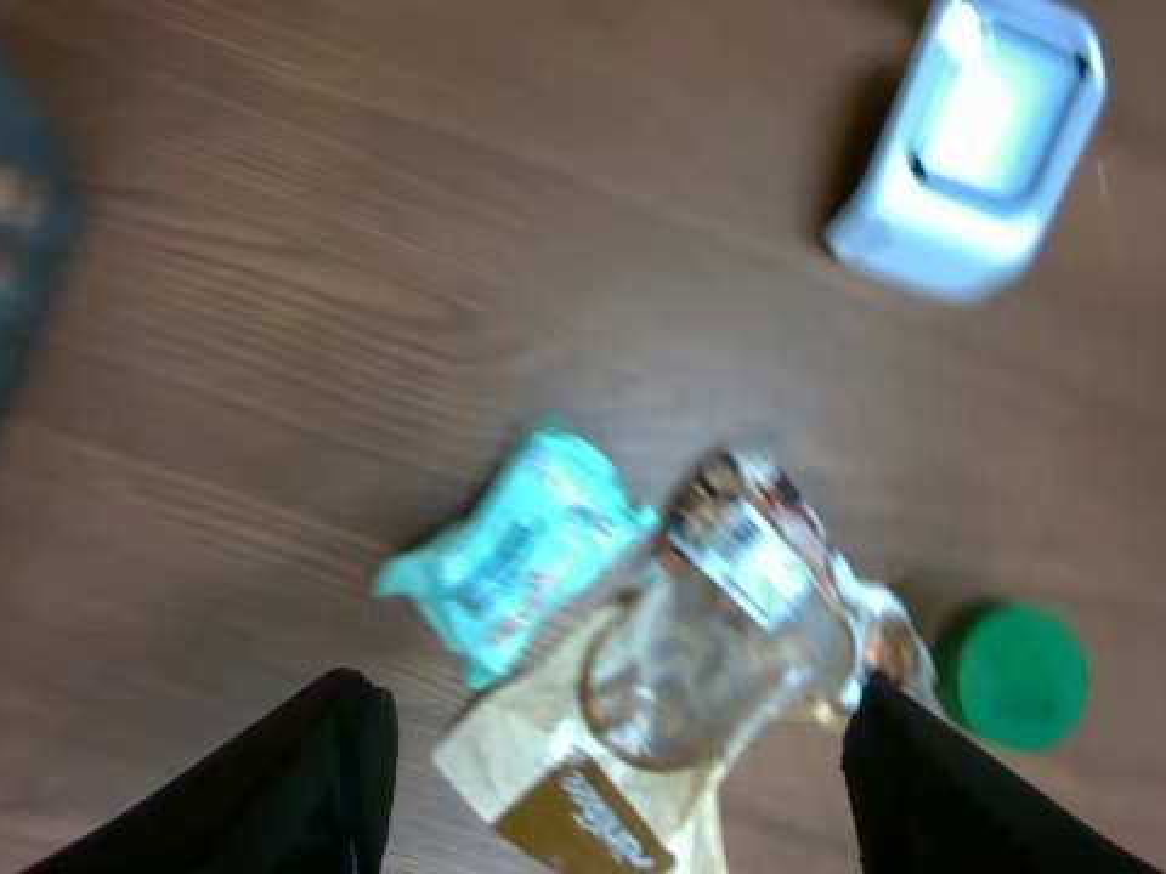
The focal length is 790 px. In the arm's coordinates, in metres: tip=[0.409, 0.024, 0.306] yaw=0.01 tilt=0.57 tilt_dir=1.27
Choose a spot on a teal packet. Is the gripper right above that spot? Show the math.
Teal packet: pixel (511, 562)
Where the gripper would land: (497, 561)
Gap right in the image ≈ 0.006 m
Gap up in the image ≈ 0.000 m
Image right, in the arm's axes = (cos(yaw), sin(yaw)) = (cos(0.01), sin(0.01)) = (1.000, 0.010)
Image up, in the arm's axes = (-sin(yaw), cos(yaw)) = (-0.010, 1.000)
Move = gap right × image right + gap up × image up = 0.006 × (1.000, 0.010) + 0.000 × (-0.010, 1.000) = (0.006, 0.000) m
Goal = tip + move = (0.409, 0.024) + (0.006, 0.000) = (0.415, 0.024) m
Distance to move = √(0.006² + 0.000²) = 0.006 m
Lined up (within 0.02 m)? 0.006 < 0.02, so yes
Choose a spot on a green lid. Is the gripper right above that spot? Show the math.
Green lid: pixel (1009, 654)
Where the gripper would land: (497, 561)
Gap right in the image ≈ 0.225 m
Gap up in the image ≈ -0.039 m
Image right, in the arm's axes = (cos(yaw), sin(yaw)) = (cos(0.01), sin(0.01)) = (1.000, 0.010)
Image up, in the arm's axes = (-sin(yaw), cos(yaw)) = (-0.010, 1.000)
Move = gap right × image right + gap up × image up = 0.225 × (1.000, 0.010) + (-0.039) × (-0.010, 1.000) = (0.225, -0.037) m
Goal = tip + move = (0.409, 0.024) + (0.225, -0.037) = (0.634, -0.013) m
Distance to move = √(0.225² + (-0.037)²) = 0.228 m
Lined up (within 0.02 m)? 0.228 ≥ 0.02, so no
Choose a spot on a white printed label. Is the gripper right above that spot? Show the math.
White printed label: pixel (744, 559)
Where the gripper would land: (497, 561)
Gap right in the image ≈ 0.117 m
Gap up in the image ≈ 0.001 m
Image right, in the arm's axes = (cos(yaw), sin(yaw)) = (cos(0.01), sin(0.01)) = (1.000, 0.010)
Image up, in the arm's axes = (-sin(yaw), cos(yaw)) = (-0.010, 1.000)
Move = gap right × image right + gap up × image up = 0.117 × (1.000, 0.010) + 0.001 × (-0.010, 1.000) = (0.117, 0.002) m
Goal = tip + move = (0.409, 0.024) + (0.117, 0.002) = (0.526, 0.026) m
Distance to move = √(0.117² + 0.002²) = 0.117 m
Lined up (within 0.02 m)? 0.117 ≥ 0.02, so no
